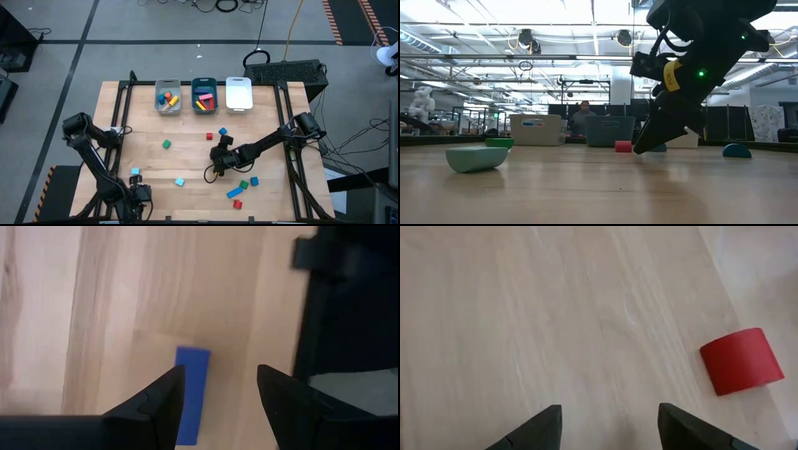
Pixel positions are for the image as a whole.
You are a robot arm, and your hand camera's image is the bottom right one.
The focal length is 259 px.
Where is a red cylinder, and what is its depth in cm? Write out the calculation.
Position in the image: (741, 361)
Endpoints: (709, 375), (771, 349)
Size in pixels = sqrt((771 - 709)**2 + (375 - 349)**2) = 67 px
Real size ~ 3.4 cm
Distance from the camera = focal length * real size / size in pixels = 259 * 3.4 / 67 = 13.1 cm
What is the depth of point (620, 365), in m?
0.131
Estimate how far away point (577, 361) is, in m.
0.126
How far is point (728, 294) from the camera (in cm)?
16.8
